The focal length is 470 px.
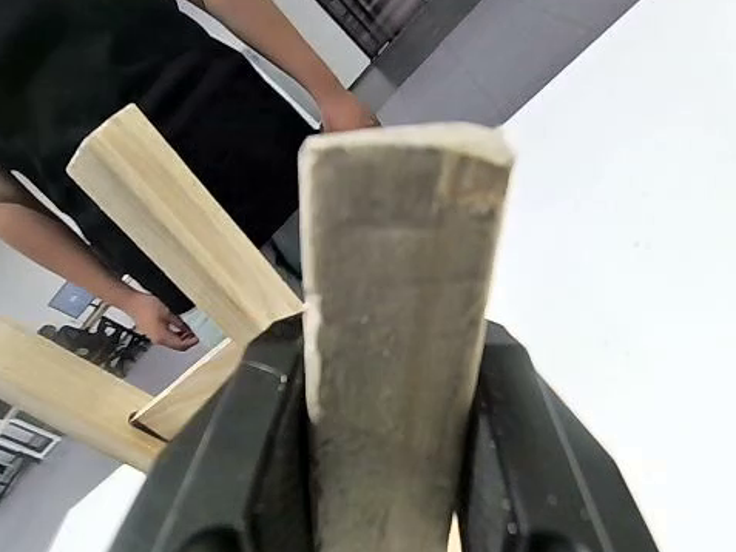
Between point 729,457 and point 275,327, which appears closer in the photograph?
point 275,327

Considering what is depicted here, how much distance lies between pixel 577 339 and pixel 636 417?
0.055 meters

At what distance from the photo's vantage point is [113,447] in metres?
0.264

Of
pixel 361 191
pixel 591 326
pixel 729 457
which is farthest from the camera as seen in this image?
pixel 591 326

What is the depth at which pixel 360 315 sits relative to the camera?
61 millimetres

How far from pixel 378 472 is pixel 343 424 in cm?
1.0

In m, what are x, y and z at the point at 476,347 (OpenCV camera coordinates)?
(0.015, 0.010, 0.063)

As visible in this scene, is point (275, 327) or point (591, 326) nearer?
point (275, 327)

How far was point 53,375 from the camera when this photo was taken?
0.872 ft

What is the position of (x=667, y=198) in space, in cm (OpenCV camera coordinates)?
(16.7, -4.3, 25.4)

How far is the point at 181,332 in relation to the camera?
0.893m

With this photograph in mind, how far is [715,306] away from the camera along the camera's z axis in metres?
0.199

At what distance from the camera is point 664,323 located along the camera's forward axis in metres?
0.212

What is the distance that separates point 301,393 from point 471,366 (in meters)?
0.025

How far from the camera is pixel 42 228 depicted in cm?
86.3

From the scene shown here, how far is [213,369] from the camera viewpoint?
234 millimetres

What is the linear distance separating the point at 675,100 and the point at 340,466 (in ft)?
1.084

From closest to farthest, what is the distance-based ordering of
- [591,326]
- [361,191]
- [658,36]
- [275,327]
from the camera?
[361,191]
[275,327]
[591,326]
[658,36]

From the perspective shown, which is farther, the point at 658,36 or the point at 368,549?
the point at 658,36

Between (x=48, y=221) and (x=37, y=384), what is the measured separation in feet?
2.441

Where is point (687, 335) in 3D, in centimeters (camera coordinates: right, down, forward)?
(14.2, 2.6, 20.0)

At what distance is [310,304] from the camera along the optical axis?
2.44 inches

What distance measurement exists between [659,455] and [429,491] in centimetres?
15.7
